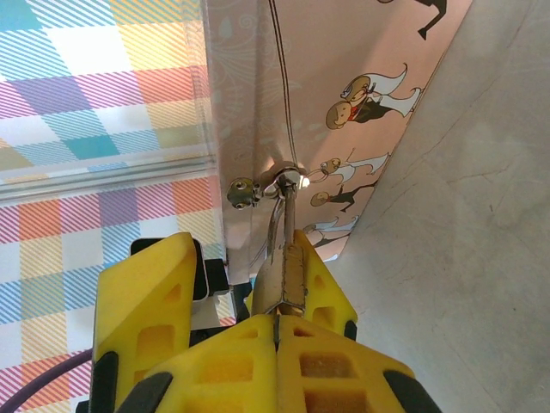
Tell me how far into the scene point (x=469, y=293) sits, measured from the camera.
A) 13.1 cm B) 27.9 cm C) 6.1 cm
A
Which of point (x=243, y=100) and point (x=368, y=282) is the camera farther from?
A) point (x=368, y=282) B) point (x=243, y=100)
A
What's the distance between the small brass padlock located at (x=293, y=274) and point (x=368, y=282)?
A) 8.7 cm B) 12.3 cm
B
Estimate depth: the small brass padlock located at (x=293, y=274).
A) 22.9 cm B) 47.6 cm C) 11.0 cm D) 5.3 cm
C
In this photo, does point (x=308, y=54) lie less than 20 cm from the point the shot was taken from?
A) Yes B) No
A
